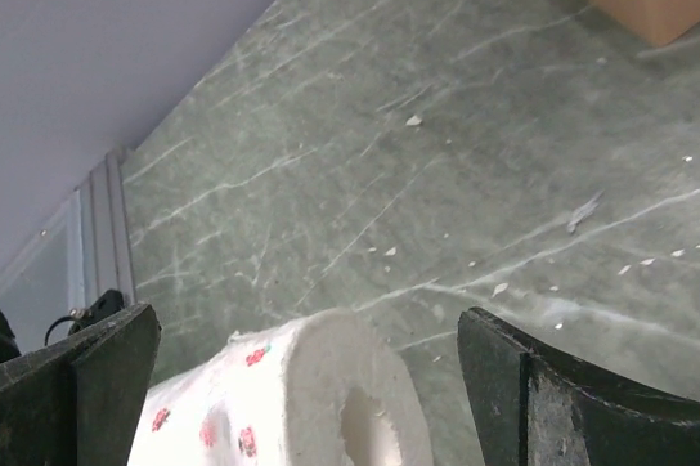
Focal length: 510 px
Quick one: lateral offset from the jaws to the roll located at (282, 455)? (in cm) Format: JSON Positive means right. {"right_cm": -1.0}
